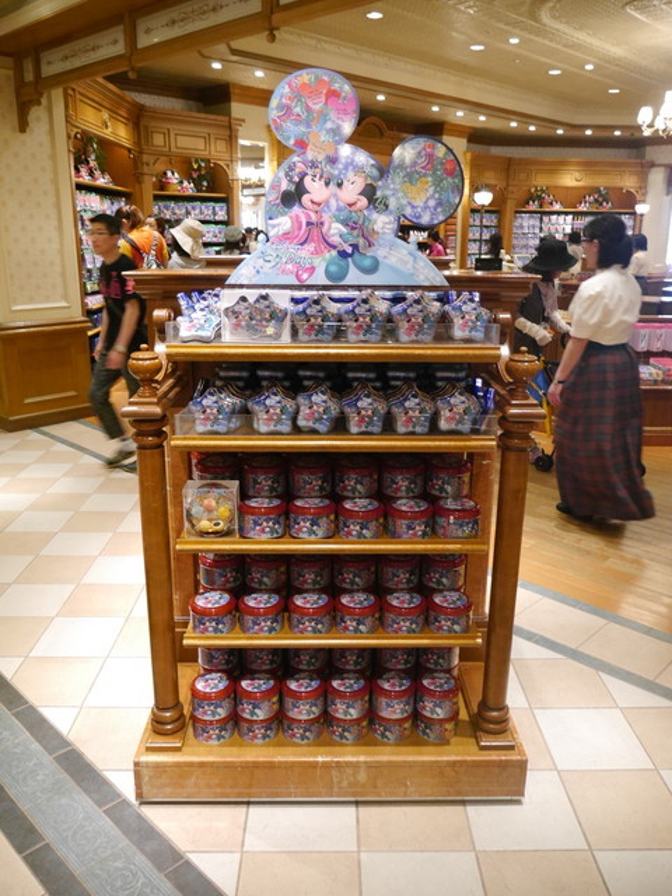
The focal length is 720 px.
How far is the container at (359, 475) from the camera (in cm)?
204.9
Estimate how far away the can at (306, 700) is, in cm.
207.3
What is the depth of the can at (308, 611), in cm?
205.9
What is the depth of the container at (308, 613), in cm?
205.9
